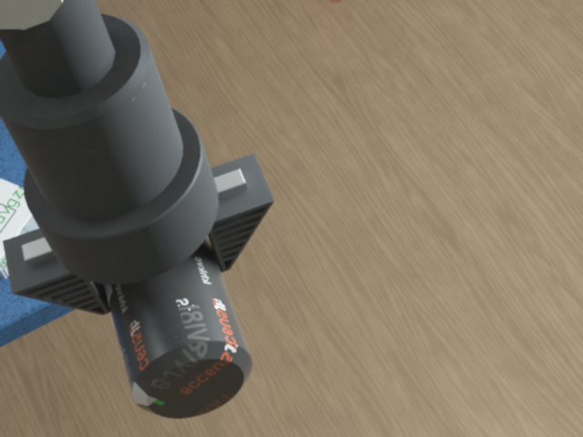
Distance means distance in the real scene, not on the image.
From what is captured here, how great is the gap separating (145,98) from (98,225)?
65 millimetres

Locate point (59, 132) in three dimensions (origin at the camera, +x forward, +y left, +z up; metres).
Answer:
(0.412, 0.091, 0.034)

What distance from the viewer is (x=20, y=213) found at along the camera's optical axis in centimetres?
86.8

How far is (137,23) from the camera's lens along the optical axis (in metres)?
2.008

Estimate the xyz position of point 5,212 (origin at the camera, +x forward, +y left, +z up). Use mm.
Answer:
(869, 238, 5)

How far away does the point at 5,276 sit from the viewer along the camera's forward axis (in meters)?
0.864

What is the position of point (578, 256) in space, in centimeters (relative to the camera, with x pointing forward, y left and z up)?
(169.1, -46.6, -6.1)

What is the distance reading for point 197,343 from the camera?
0.488m

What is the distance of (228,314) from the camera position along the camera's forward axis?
0.513 metres

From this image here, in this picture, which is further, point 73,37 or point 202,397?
point 202,397

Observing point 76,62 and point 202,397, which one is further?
point 202,397

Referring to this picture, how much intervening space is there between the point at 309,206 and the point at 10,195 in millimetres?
934

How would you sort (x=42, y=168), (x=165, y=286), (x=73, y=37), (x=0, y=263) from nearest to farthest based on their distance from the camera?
1. (x=73, y=37)
2. (x=42, y=168)
3. (x=165, y=286)
4. (x=0, y=263)

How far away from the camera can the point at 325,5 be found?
2001mm

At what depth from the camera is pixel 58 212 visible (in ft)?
1.525

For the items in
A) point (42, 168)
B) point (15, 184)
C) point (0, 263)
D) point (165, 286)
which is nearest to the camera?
point (42, 168)

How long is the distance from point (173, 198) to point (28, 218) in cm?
43.8

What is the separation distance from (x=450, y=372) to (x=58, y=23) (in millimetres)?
1295

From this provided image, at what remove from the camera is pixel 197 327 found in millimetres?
494

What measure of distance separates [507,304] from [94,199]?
129.2 cm

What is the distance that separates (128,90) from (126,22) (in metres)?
0.040

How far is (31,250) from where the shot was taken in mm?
501
